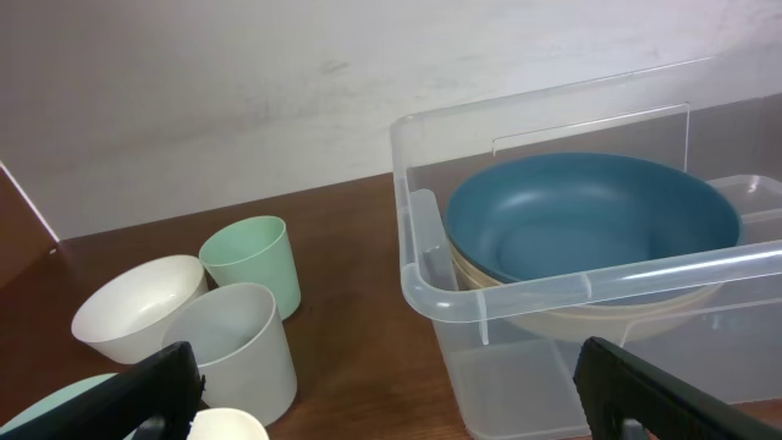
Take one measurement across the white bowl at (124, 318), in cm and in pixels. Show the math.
Real size ≈ 11.5 cm
Edge pixels: (100, 351), (178, 255)
Apparent size = sqrt((178 - 100)^2 + (351 - 255)^2) = 124 px
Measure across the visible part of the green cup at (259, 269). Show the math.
Real size ≈ 6.6 cm
Edge pixels: (216, 280), (293, 262)
Apparent size = sqrt((293 - 216)^2 + (280 - 262)^2) = 79 px
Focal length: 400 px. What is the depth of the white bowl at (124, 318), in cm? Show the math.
Depth = focal length * real size / apparent size = 400 * 11.5 / 124 = 37.1 cm
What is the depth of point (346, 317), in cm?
36.1
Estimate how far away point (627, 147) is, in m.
0.398
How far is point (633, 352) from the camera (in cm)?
19.3
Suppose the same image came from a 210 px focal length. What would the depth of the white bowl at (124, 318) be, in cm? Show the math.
Depth = focal length * real size / apparent size = 210 * 11.5 / 124 = 19.5 cm
